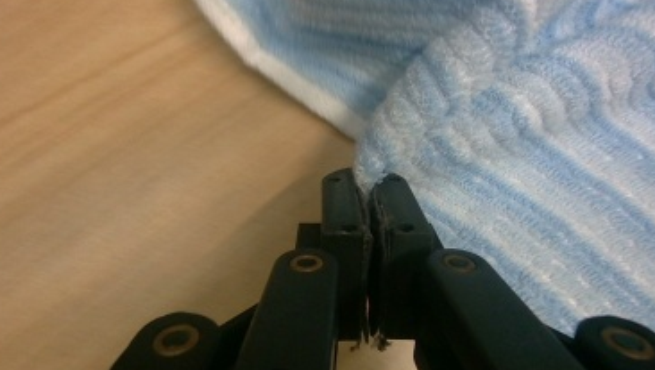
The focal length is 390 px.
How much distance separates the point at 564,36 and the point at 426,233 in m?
0.092

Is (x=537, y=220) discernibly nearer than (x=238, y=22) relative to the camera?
Yes

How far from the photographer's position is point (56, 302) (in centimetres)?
10.8

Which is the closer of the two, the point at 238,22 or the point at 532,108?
the point at 532,108

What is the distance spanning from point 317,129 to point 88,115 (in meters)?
0.072

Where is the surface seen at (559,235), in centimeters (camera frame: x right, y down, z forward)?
(6.1, 1.3, 10.2)

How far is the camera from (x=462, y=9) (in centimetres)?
11.4

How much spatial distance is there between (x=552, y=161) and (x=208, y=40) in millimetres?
110

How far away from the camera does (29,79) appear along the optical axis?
0.122m

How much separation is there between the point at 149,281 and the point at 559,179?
0.117m

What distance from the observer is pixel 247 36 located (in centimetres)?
12.7

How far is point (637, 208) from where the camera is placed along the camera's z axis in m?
0.119

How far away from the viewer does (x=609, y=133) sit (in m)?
0.108

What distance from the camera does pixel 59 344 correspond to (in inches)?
4.16

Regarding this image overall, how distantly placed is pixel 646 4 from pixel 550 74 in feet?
0.152

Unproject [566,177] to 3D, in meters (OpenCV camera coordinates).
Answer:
(0.064, -0.002, 0.104)

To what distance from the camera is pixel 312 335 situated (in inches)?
2.19

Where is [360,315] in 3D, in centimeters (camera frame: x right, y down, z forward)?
(0.7, 2.7, 7.9)

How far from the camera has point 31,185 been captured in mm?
115

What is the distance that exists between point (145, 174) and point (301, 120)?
5.0cm
